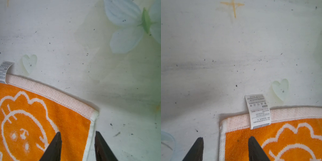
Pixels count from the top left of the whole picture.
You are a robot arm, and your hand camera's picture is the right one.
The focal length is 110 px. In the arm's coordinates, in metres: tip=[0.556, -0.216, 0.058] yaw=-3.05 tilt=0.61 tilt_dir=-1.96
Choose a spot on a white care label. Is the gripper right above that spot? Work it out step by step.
White care label: pixel (258, 110)
Spot straight below the gripper: (215, 129)
Gap right in the picture ~ 0.061 m
Gap up in the picture ~ 0.019 m
Picture right, in the arm's axes = (cos(yaw), sin(yaw)) = (cos(-3.05), sin(-3.05)) = (-0.996, -0.091)
Picture up, in the arm's axes = (-sin(yaw), cos(yaw)) = (0.091, -0.996)
Move = gap right * picture right + gap up * picture up = 0.061 * (-0.996, -0.091) + 0.019 * (0.091, -0.996) = (-0.059, -0.024) m
Goal = tip + move = (0.556, -0.216) + (-0.059, -0.024) = (0.497, -0.240) m
Distance to move = sqrt((-0.059)**2 + (-0.024)**2) = 0.064 m
Lined up (within 0.02 m)? 0.064 >= 0.02, so no
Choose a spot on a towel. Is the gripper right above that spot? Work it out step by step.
Towel: pixel (291, 139)
Spot straight below the gripper: (215, 129)
Gap right in the picture ~ 0.124 m
Gap up in the picture ~ -0.028 m
Picture right, in the arm's axes = (cos(yaw), sin(yaw)) = (cos(-3.05), sin(-3.05)) = (-0.996, -0.091)
Picture up, in the arm's axes = (-sin(yaw), cos(yaw)) = (0.091, -0.996)
Move = gap right * picture right + gap up * picture up = 0.124 * (-0.996, -0.091) + (-0.028) * (0.091, -0.996) = (-0.126, 0.017) m
Goal = tip + move = (0.556, -0.216) + (-0.126, 0.017) = (0.430, -0.199) m
Distance to move = sqrt((-0.126)**2 + 0.017**2) = 0.127 m
Lined up (within 0.02 m)? 0.127 >= 0.02, so no
